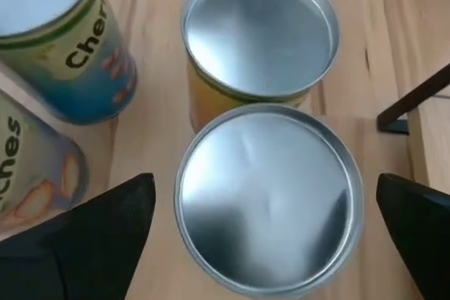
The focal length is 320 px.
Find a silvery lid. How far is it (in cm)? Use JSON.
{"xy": [268, 195], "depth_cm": 11.0}
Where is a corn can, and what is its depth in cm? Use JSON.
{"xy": [259, 24], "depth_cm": 13.5}
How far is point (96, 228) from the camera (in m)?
0.070
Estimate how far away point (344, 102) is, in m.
0.237
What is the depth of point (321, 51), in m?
0.134
